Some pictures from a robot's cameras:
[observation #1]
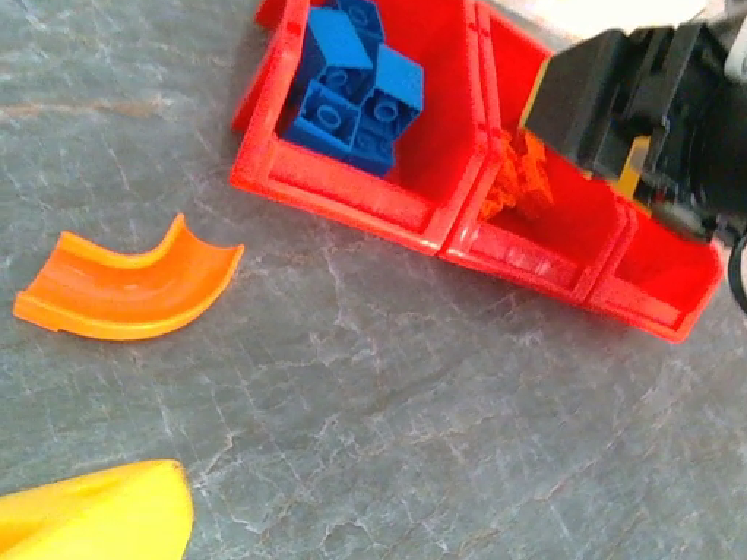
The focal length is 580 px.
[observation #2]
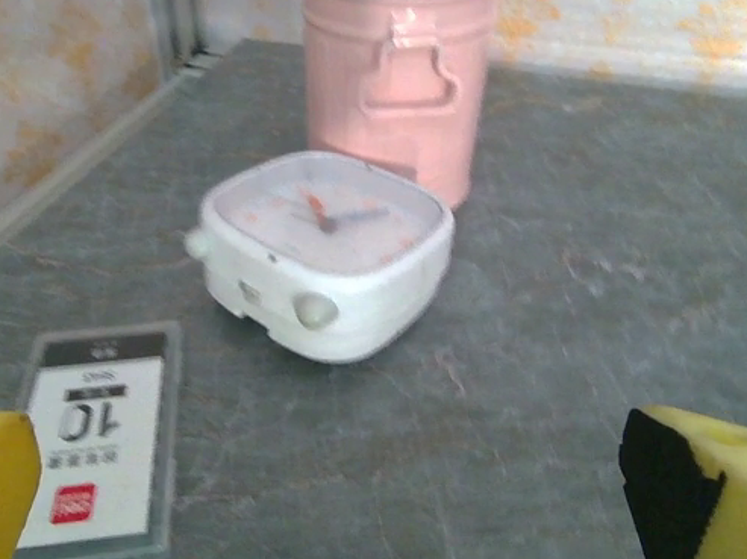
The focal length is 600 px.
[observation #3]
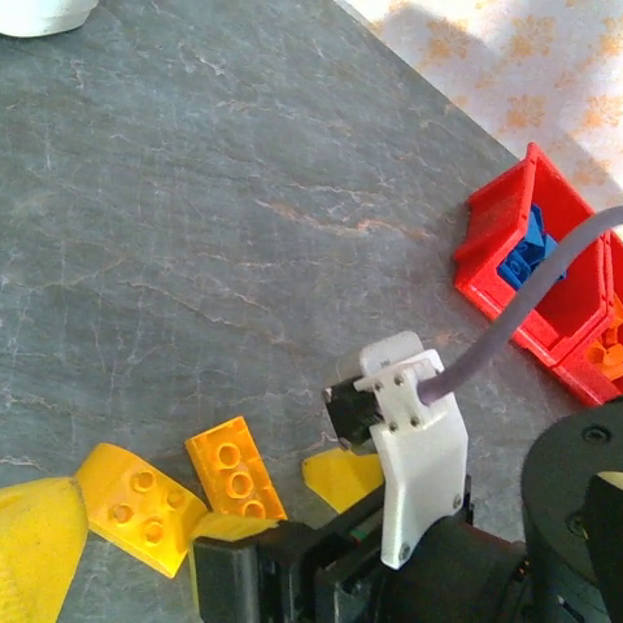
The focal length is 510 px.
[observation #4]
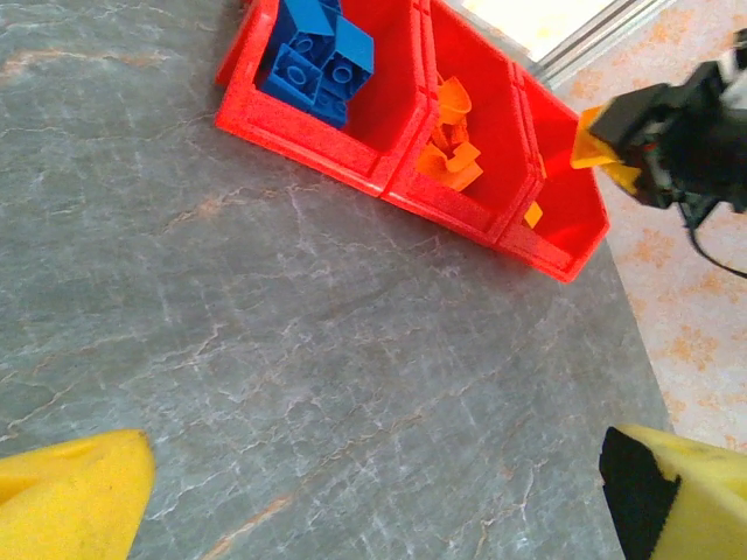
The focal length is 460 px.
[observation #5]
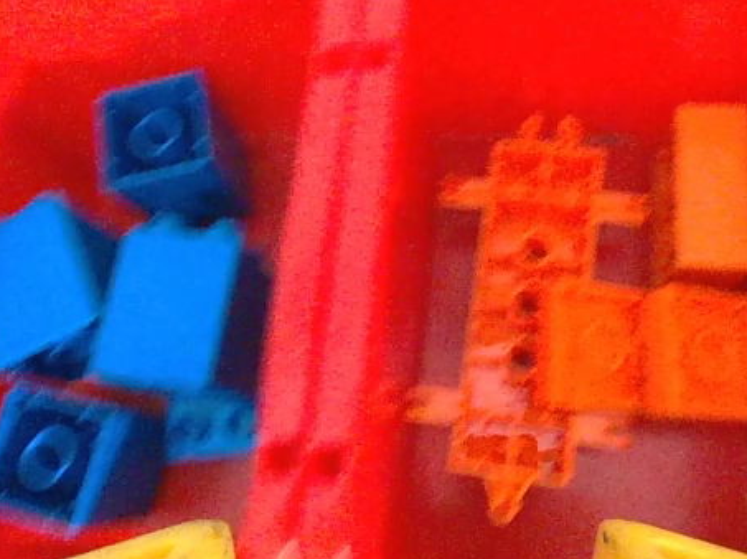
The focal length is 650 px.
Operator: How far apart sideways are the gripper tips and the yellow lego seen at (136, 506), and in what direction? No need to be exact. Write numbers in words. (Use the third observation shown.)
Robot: Three inches left.
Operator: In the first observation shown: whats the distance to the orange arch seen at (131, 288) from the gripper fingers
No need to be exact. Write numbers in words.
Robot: Eight inches.
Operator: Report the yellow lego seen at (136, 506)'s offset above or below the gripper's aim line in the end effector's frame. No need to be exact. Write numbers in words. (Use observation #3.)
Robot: Four inches down.
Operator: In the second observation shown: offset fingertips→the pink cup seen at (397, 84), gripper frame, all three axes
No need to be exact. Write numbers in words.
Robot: One inch right / zero inches up / eight inches forward.
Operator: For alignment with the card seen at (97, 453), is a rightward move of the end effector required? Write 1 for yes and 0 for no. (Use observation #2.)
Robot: 0
